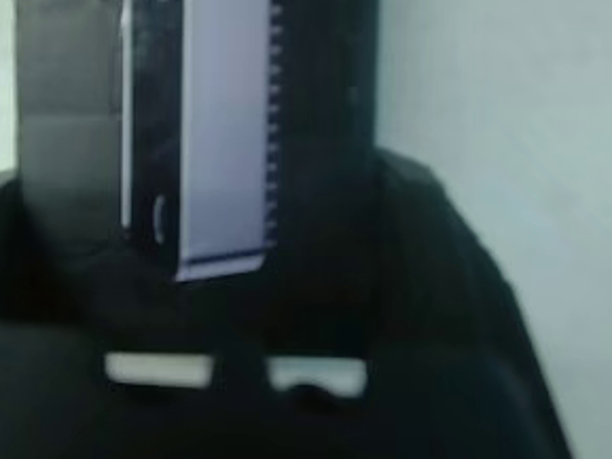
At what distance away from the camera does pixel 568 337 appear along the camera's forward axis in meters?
0.150

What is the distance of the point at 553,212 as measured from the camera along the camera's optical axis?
0.494 feet

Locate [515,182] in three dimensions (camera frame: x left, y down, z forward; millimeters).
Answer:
(-45, -10, 149)

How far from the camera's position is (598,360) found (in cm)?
15.1

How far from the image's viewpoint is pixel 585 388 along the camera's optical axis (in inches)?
5.92

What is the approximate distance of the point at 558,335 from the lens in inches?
5.89

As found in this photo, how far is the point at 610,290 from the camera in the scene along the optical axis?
0.500 feet

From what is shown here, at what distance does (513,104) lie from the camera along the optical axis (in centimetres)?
15.0

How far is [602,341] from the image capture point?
15.2 cm

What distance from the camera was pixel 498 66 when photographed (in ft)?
0.490
